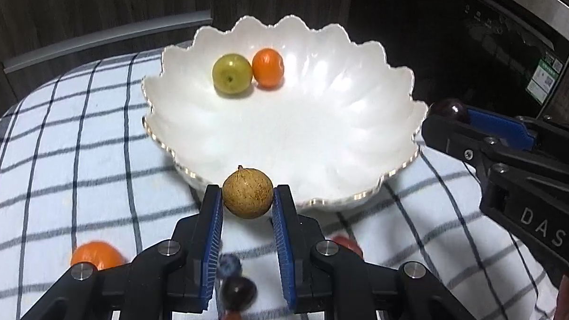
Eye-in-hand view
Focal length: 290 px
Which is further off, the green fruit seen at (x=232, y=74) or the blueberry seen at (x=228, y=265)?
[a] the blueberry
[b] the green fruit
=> b
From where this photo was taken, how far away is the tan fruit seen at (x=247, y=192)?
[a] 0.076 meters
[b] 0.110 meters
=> b
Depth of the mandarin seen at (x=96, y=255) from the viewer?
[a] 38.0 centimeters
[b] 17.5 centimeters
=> b
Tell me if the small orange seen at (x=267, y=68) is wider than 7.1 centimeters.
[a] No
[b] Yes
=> a
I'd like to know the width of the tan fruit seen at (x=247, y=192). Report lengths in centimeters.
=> 2.1 centimeters
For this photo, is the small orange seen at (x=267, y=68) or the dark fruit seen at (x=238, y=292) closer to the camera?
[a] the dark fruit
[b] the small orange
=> a
